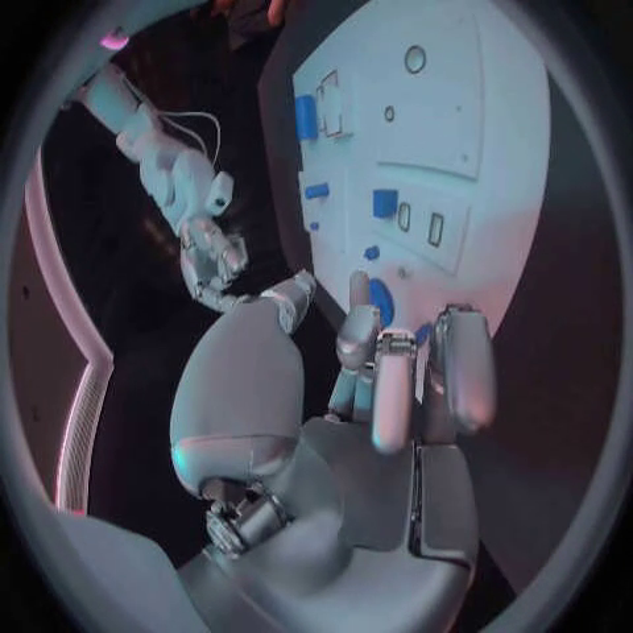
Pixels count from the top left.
Prompt: Looking at this photo, is the spot at 288,137 or the spot at 416,147 farther from where the picture was taken?
Response: the spot at 288,137

Prompt: From this vantage point, how far off is the spot at 435,210? A rough figure will do. Spell it out.
Response: one hundred twenty-seven millimetres

Prompt: How far does the spot at 434,166 lie from the point of view of this shot? A rough figure will do. Spell it out.
Response: one hundred ten millimetres

Prompt: Next, the distance between the spot at 305,243 and the spot at 338,170. A rough figure will do. Spell it out.
Response: two hundred sixty-one millimetres

Prompt: Please determine how far apart the spot at 434,166 and the spot at 435,210 are. A rough figure will do. Spell it out.
Response: thirty-one millimetres

